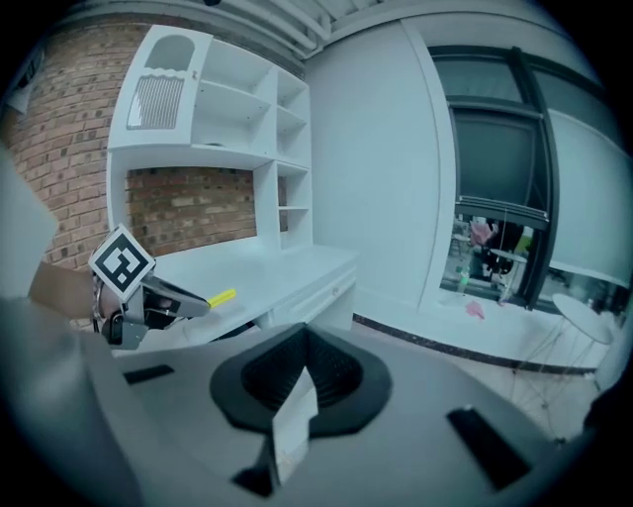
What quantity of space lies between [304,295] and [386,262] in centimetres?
75.7

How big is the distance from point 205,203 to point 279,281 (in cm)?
64.7

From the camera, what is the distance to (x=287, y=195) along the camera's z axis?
3.356ft

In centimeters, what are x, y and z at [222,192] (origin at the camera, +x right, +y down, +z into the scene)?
(-52.2, -35.5, 76.5)

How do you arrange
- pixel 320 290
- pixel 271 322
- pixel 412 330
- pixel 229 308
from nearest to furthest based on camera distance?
pixel 229 308 < pixel 271 322 < pixel 320 290 < pixel 412 330

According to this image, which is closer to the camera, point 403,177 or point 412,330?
point 403,177

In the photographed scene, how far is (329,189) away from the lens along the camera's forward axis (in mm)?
1111

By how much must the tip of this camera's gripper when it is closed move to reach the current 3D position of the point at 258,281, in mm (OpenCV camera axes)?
(-172, 44, 380)

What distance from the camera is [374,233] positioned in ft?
3.25

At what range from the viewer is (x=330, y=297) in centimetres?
61.4

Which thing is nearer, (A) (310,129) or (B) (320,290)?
(B) (320,290)

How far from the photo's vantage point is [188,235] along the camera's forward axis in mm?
671

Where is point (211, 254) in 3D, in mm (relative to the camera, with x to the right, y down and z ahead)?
(-535, 9, 714)

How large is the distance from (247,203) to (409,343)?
1.57 metres

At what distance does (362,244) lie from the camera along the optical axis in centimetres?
106.3

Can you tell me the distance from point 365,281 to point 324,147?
1.11m

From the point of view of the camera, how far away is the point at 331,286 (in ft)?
1.95

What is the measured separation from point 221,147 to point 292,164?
0.39 metres

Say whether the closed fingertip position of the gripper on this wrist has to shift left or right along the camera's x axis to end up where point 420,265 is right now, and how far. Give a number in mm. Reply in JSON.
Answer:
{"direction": "right", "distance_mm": 718}

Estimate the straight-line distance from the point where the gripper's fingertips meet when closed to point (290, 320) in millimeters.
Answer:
375

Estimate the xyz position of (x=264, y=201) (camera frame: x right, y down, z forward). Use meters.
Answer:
(-0.261, -0.290, 0.792)

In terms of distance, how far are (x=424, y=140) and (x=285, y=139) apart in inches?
34.99

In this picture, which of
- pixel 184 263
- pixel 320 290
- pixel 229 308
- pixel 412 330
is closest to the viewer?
pixel 229 308

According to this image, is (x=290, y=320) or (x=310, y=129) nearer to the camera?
(x=290, y=320)

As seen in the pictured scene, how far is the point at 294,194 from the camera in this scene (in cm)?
98.1

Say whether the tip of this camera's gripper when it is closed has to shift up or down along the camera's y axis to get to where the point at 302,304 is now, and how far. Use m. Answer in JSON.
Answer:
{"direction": "down", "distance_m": 0.114}

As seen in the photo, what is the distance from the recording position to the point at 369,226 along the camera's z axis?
3.283 ft
